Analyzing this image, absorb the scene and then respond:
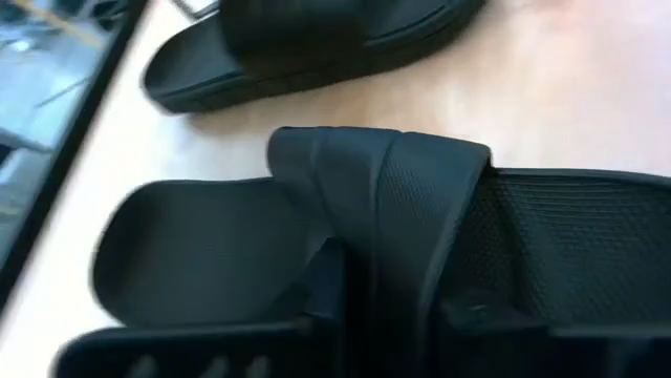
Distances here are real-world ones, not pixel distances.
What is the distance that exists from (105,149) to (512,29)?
12.61 inches

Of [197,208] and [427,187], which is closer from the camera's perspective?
[427,187]

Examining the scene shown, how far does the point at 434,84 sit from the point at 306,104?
70 mm

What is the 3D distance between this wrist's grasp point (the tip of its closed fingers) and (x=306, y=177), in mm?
34

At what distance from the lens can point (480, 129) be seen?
13.0 cm

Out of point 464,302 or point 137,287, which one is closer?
point 464,302

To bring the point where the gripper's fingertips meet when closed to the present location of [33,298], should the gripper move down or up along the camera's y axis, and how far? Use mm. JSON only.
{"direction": "down", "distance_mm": 63}

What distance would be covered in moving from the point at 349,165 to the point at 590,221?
2.71 inches

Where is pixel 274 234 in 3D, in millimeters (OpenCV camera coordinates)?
(-29, 19, 155)

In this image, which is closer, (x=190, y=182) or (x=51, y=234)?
(x=190, y=182)

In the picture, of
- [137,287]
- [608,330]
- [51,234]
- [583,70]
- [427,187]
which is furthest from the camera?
[51,234]

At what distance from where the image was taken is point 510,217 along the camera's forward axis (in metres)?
0.098

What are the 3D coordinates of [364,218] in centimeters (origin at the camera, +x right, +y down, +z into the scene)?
(0.7, 0.7, 9.7)

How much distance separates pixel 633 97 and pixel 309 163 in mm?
108

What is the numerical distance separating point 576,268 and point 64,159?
0.418 m

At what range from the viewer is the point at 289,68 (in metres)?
0.177

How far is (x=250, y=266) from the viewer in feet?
0.509

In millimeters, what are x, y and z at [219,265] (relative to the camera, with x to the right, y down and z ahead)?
(-57, 35, 163)

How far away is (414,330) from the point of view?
0.076m

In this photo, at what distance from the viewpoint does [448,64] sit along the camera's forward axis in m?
0.149

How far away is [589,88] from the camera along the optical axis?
0.380 feet

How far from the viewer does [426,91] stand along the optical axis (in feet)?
0.489

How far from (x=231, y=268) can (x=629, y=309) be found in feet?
0.476

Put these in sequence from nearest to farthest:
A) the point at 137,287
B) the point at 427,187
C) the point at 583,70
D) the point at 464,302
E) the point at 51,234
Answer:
the point at 464,302
the point at 427,187
the point at 583,70
the point at 137,287
the point at 51,234

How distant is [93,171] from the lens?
291 millimetres

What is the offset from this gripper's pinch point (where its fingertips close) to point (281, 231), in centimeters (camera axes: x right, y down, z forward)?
(-3.6, -0.2, 4.4)

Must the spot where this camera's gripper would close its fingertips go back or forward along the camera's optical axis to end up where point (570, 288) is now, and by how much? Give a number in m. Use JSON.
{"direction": "back", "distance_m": 0.021}
